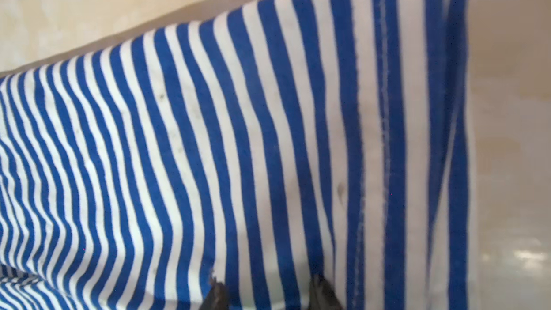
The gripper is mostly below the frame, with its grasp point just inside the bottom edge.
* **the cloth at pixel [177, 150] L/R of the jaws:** Left
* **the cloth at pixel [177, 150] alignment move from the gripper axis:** Left 3.2 centimeters, up 3.8 centimeters
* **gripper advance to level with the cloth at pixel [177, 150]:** 2.5 centimeters
